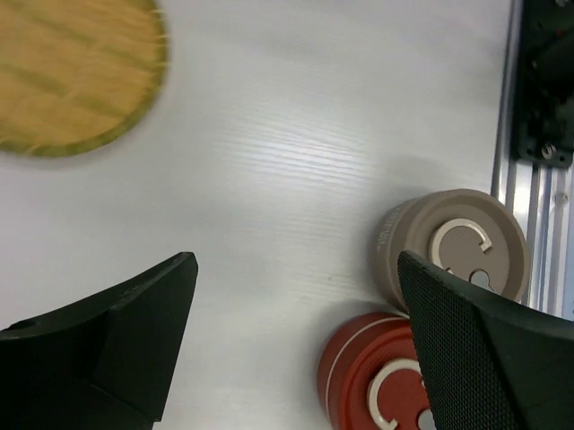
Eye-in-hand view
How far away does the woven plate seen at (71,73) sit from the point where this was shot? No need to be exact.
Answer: approximately 27 cm
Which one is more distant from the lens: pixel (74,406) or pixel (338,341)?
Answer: pixel (338,341)
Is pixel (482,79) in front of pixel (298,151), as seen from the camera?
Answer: no
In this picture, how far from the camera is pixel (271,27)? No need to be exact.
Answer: approximately 32 cm
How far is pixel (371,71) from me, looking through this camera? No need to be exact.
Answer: approximately 34 cm
